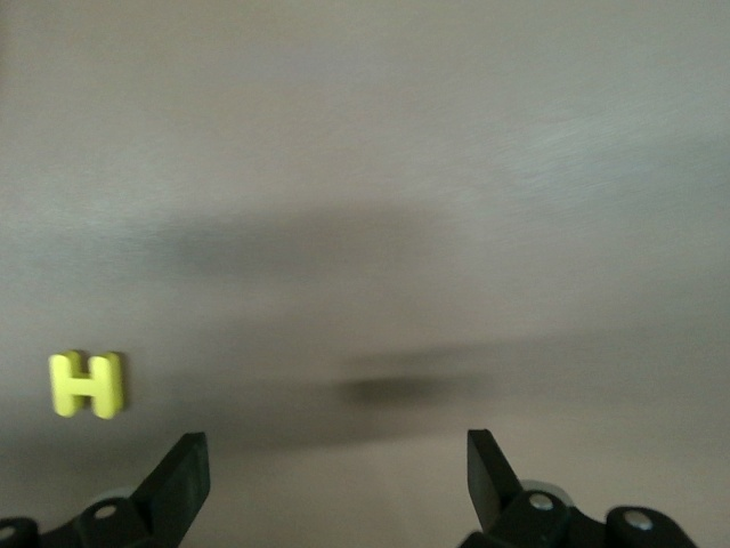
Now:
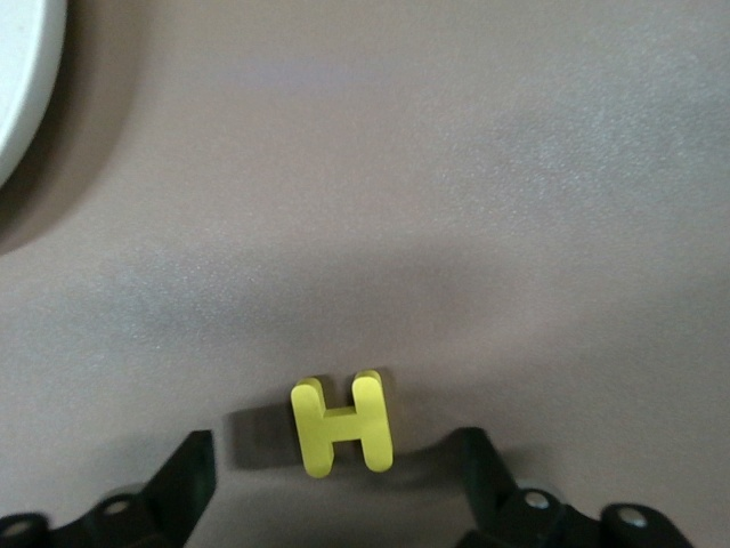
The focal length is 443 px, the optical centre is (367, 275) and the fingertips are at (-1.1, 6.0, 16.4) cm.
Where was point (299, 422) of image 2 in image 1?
[53, 380]
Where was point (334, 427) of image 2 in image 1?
[75, 386]
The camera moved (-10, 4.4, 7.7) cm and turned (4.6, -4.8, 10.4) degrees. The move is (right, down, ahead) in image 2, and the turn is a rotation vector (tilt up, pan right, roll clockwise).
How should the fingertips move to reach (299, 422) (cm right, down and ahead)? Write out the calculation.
In image 1: (53, 380)
Lens distortion: small
Without the rotation = (53, 380) rotated by (-4.6, 4.8, -10.4) degrees = (124, 463)
Shift in x = 124 - 299 = -175 px
Pixels from centre = 124 - 367 = -243 px
Depth = (focal length * move right - pixels from centre * move ahead) / shift = (443 * (-10) - (-243) * 7.7) / (-175) = (-4430 - (-1871.1)) / (-175) = -2558.9 / (-175) = 14.6 cm
Right of the camera = (x - centre x) * depth / focal length = (299 - 367) * 14.6 / 443 = -2.2 cm
Down from the camera = (y - centre y) * depth / focal length = (422 - 275) * 14.6 / 443 = 4.8 cm
Offset = (right, down, depth) - fingertips = (-2.2, 4.8, 14.6) - (-1.1, 6.0, 16.4) = (-1.1, -1.2, -1.8) cm
Is that point where the fingertips would close? maybe
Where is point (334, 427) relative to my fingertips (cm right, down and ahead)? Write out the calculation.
In image 1: (75, 386)
Lens distortion: small
Without the rotation = (75, 386) rotated by (-4.6, 4.8, -10.4) degrees = (145, 465)
Shift in x = 145 - 334 = -189 px
Pixels from centre = 145 - 367 = -222 px
Depth = (focal length * move right - pixels from centre * move ahead) / shift = (443 * (-10) - (-222) * 7.7) / (-189) = (-4430 - (-1709.4)) / (-189) = -2720.6 / (-189) = 14.4 cm
Right of the camera = (x - centre x) * depth / focal length = (334 - 367) * 14.4 / 443 = -1.1 cm
Down from the camera = (y - centre y) * depth / focal length = (427 - 275) * 14.4 / 443 = 4.9 cm
Offset = (right, down, depth) - fingertips = (-1.1, 4.9, 14.4) - (-1.1, 6.0, 16.4) = (0.0, -1.1, -2.0) cm
Is that point where the fingertips would close? maybe
